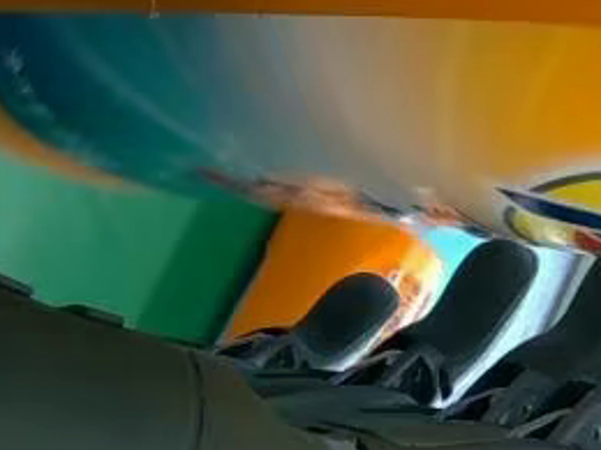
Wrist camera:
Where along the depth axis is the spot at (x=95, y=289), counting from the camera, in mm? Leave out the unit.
443
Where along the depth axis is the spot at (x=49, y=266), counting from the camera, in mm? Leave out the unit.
420
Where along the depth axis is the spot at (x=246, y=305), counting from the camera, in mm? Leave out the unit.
495
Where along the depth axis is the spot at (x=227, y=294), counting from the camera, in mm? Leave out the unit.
513
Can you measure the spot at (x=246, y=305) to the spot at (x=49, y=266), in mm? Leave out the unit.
104
